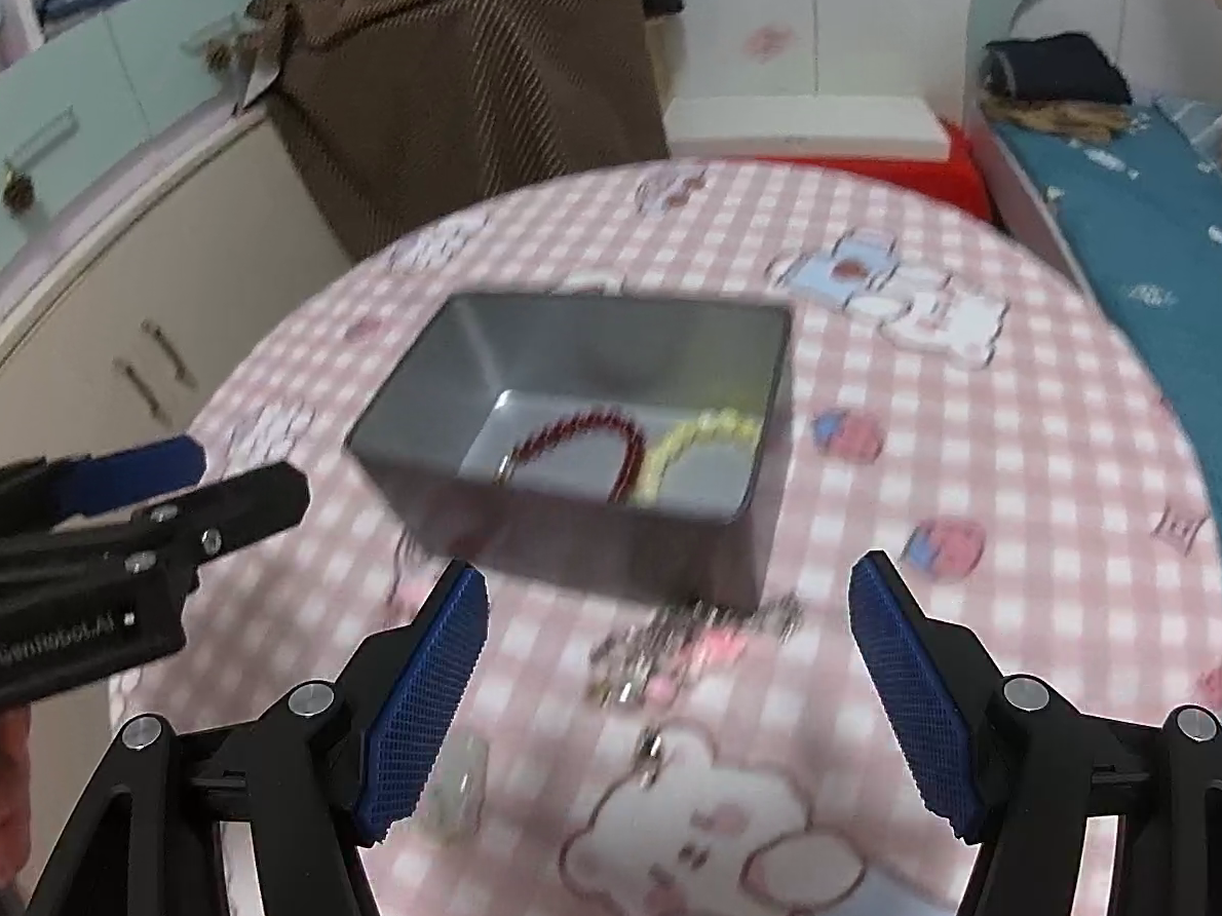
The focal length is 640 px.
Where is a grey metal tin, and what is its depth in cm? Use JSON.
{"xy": [571, 349], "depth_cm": 27.3}
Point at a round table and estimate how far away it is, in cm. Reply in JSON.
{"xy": [1033, 472], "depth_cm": 23.4}
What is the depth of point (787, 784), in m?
0.172
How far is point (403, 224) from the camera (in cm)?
100.0
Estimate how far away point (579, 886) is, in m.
0.155
